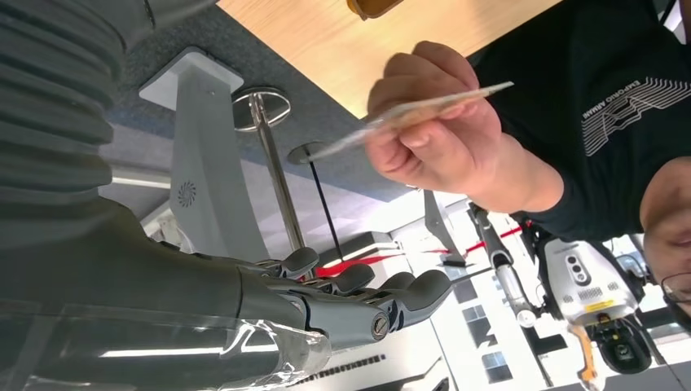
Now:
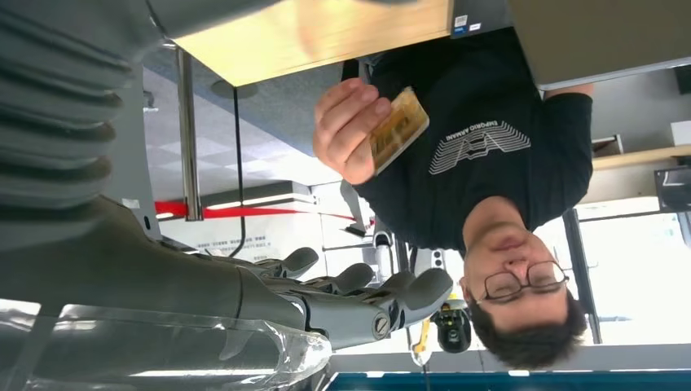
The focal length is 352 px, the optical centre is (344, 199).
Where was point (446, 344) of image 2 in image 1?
[619, 363]
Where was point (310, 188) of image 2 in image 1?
[389, 234]
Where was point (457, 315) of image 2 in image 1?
[621, 326]
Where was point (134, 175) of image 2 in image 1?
[254, 249]
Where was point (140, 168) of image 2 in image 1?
[258, 241]
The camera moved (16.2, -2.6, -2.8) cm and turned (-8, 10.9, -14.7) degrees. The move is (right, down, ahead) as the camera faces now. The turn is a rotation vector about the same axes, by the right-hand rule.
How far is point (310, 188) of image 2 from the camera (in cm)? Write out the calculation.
Same point in image 1: (389, 234)
Lens distortion: small
Without the rotation = (389, 234) rotated by (8, -10.9, 14.7) degrees = (318, 187)
Parallax in x = 318 - 310 = 8 px, too small to triangulate
Depth by eye ≈ 614.0 cm
